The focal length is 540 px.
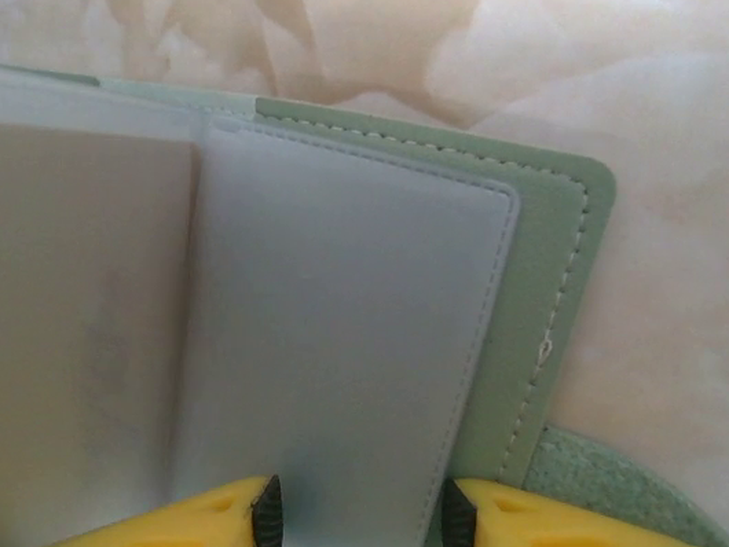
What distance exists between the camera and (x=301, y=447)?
98 millimetres

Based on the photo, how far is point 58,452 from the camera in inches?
3.00

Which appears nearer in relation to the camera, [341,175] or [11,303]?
[11,303]

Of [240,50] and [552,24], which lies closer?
[552,24]

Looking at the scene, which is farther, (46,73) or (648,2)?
(46,73)

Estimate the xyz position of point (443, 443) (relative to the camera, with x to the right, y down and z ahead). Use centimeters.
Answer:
(1.3, 2.8, 8.9)

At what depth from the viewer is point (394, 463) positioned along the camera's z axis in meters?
0.092

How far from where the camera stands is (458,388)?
0.087 meters

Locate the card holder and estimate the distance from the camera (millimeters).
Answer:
(549, 308), 82 millimeters

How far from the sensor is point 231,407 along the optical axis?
10.1 cm

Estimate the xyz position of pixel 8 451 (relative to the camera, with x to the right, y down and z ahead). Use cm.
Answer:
(-4.6, 2.3, 6.8)

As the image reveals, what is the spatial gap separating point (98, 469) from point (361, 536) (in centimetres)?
4.7

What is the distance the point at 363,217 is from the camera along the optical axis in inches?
3.49

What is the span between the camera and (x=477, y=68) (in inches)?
3.31

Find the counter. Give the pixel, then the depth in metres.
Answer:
(693, 169), 0.074 metres

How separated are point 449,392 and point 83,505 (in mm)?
61

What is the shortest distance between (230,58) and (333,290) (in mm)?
48

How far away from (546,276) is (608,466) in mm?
31

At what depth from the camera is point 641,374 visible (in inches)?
3.14
